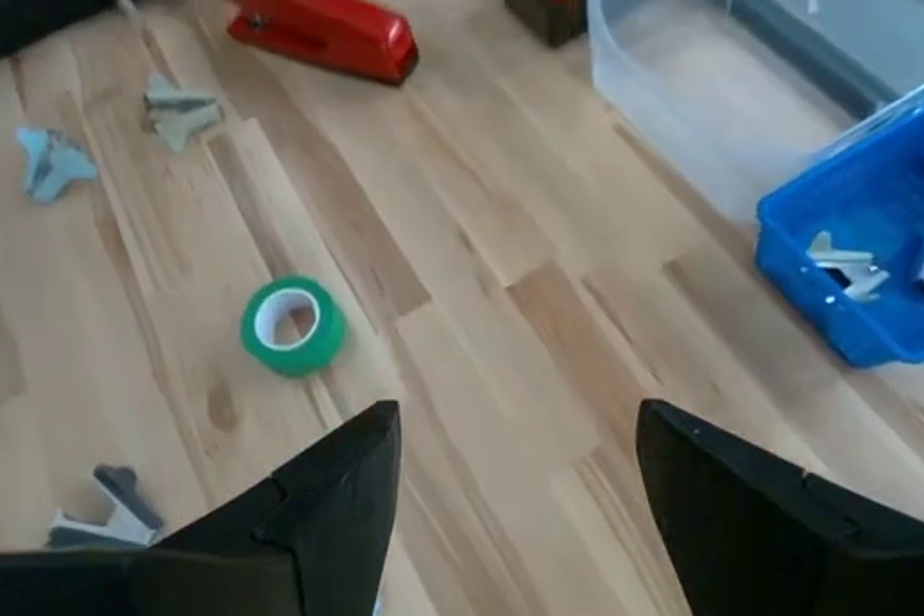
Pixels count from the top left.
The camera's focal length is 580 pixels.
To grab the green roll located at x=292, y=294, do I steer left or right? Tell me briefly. The green roll located at x=292, y=294 is positioned to the gripper's left.
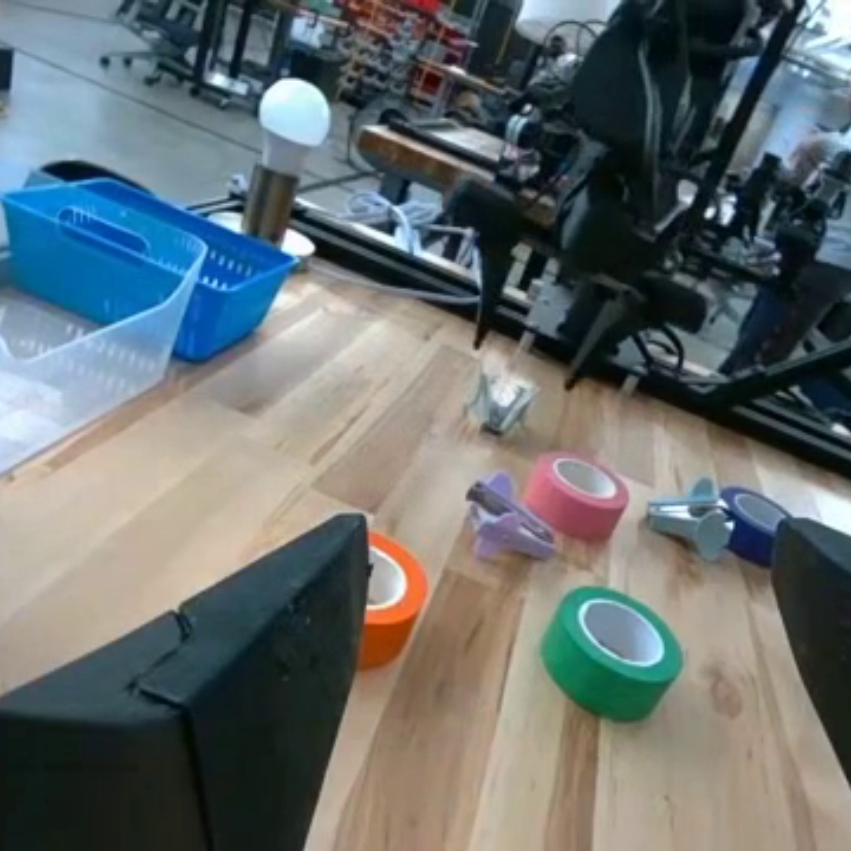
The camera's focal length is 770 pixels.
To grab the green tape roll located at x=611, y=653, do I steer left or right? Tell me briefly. The green tape roll located at x=611, y=653 is positioned to the gripper's right.
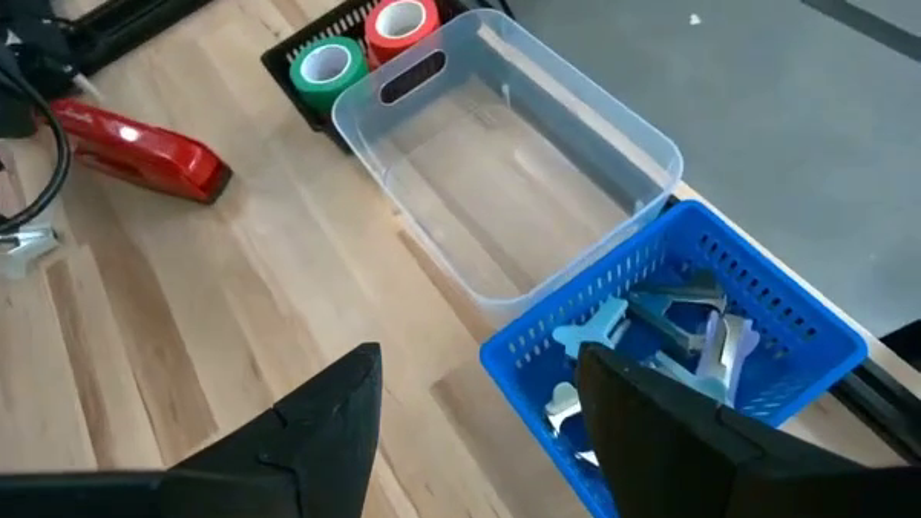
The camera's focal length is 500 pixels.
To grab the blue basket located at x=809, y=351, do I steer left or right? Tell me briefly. The blue basket located at x=809, y=351 is positioned to the gripper's right.
